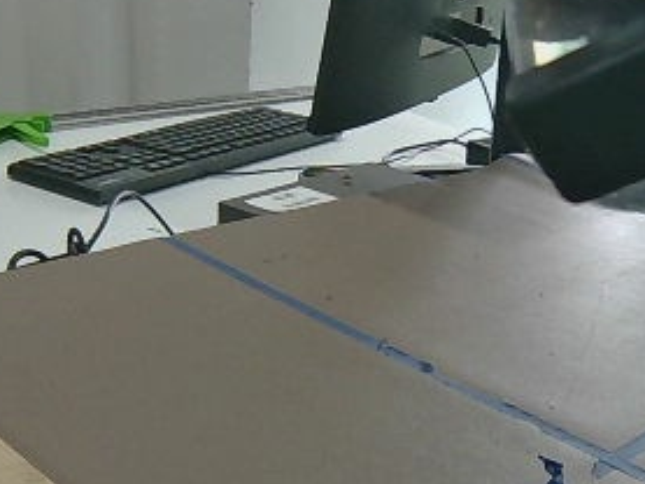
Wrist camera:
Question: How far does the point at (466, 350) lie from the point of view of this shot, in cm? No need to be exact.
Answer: approximately 67 cm

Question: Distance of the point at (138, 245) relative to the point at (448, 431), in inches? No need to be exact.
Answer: approximately 12 in

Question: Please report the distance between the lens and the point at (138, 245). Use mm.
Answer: approximately 798 mm

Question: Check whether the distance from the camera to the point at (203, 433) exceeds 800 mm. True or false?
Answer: false

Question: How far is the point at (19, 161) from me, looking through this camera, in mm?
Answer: approximately 1266 mm

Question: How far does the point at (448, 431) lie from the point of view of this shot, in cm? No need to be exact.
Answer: approximately 57 cm

